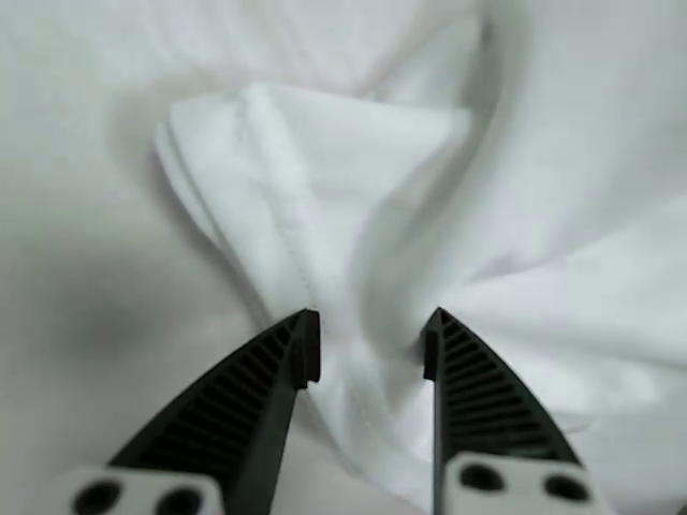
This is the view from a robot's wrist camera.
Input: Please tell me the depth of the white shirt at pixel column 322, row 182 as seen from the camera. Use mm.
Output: 125mm.
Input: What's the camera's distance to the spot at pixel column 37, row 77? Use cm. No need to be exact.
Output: 11cm.
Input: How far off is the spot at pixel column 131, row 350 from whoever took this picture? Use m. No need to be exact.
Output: 0.14m.
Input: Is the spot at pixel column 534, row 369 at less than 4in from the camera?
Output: No.
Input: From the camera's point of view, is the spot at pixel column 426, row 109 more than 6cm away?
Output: Yes.
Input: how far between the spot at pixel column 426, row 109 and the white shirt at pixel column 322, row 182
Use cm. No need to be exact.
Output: 3cm.
